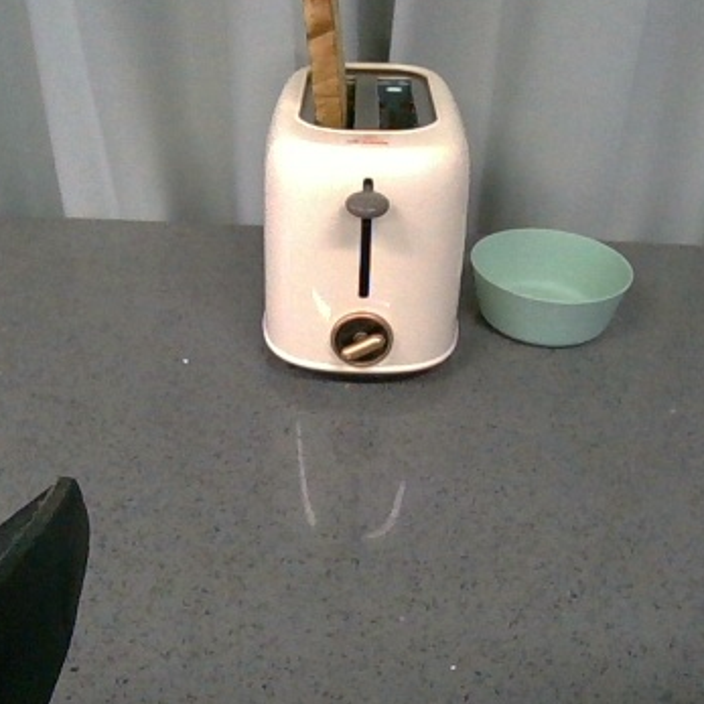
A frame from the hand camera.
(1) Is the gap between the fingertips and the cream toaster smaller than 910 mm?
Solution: yes
